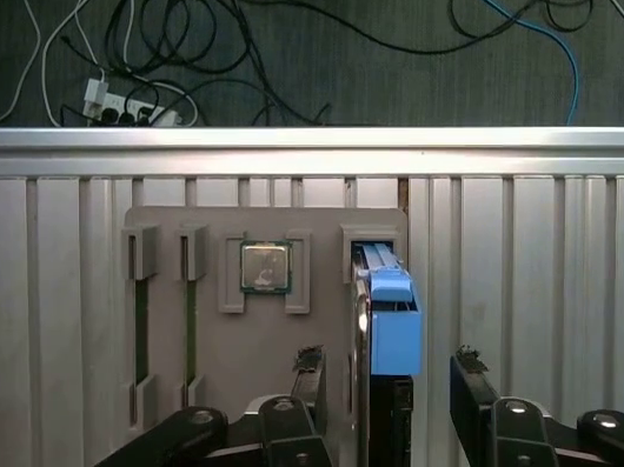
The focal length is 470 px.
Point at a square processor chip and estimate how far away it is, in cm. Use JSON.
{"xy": [264, 267], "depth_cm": 32.9}
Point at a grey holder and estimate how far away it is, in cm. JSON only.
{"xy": [218, 374], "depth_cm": 34.4}
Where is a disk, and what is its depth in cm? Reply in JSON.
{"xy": [393, 322], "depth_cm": 19.1}
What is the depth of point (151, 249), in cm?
32.9
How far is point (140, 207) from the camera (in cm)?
34.0
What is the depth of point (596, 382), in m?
0.355
